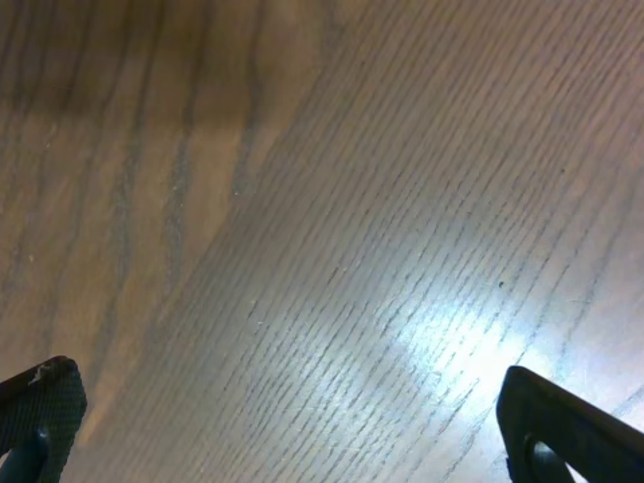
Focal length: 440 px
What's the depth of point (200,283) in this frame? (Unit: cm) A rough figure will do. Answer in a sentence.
From the lens, point (200,283) is about 19cm away.
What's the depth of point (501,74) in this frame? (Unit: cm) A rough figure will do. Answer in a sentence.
From the lens, point (501,74) is about 18cm away.
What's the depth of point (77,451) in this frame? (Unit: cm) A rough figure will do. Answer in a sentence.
From the lens, point (77,451) is about 20cm away.
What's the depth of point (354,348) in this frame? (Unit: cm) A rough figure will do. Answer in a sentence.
From the lens, point (354,348) is about 20cm away.
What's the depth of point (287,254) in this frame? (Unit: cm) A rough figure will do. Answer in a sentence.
From the lens, point (287,254) is about 19cm away.
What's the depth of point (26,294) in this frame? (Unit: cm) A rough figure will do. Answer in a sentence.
From the lens, point (26,294) is about 18cm away.
